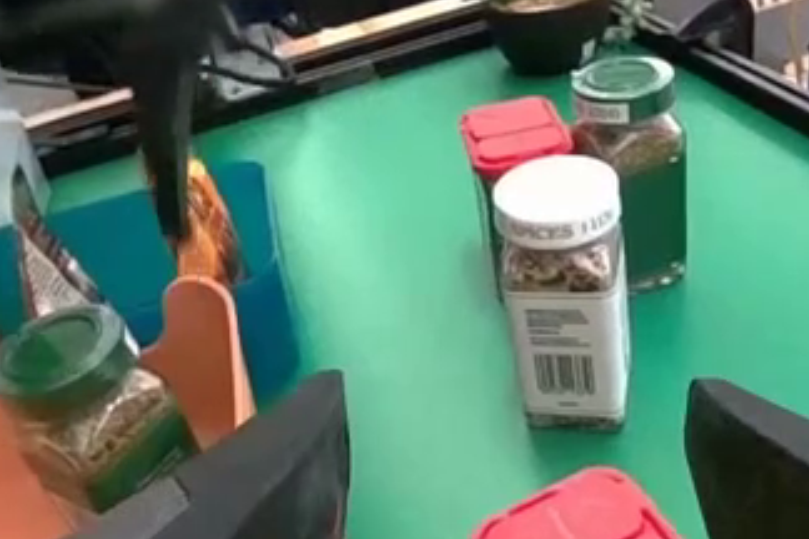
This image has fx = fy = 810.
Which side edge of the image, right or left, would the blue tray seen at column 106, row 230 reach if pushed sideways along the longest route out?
right
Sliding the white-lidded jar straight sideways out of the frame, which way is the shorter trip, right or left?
right
